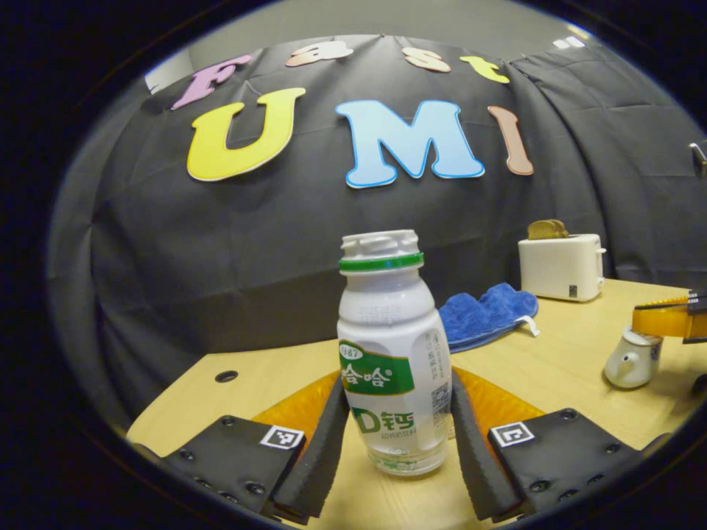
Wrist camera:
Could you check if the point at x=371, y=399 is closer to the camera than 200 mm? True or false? true
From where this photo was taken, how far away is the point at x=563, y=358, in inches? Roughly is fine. 8 in
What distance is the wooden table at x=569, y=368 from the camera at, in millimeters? 175 mm
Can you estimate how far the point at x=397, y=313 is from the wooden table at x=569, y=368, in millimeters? 296 mm
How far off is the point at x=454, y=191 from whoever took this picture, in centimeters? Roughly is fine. 52 cm
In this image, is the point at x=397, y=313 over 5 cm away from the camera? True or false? true
